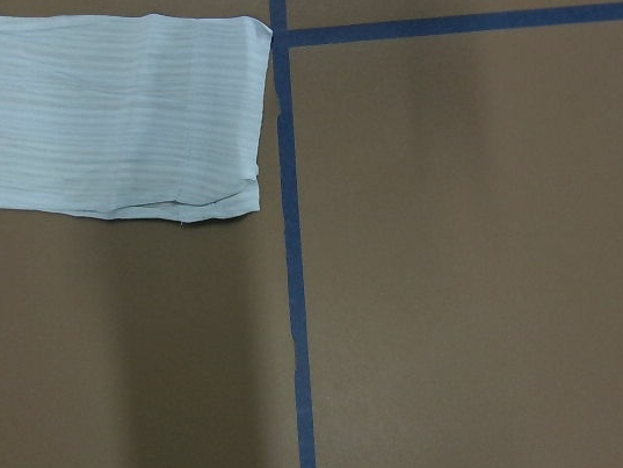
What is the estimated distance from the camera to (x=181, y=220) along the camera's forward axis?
327 mm

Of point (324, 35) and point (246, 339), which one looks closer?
point (324, 35)

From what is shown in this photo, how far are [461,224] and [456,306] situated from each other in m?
0.050

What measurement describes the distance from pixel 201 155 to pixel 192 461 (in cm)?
19.3

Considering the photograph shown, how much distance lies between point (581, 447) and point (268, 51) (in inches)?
12.21

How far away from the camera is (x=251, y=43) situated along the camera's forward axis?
1.036 feet

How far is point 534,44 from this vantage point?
31.5 centimetres

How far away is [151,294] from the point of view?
34.1 cm

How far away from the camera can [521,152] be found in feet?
1.057

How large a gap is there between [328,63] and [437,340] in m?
0.183

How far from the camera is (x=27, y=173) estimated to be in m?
0.333

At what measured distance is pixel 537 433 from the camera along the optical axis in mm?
339

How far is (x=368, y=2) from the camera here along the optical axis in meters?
0.316

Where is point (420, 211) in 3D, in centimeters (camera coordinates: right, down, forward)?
(6.7, -1.4, 32.8)

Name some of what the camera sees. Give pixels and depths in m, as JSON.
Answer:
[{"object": "cuff", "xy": [212, 116], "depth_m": 0.320}]

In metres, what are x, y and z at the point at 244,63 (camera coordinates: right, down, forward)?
(-0.040, -0.102, 0.316)
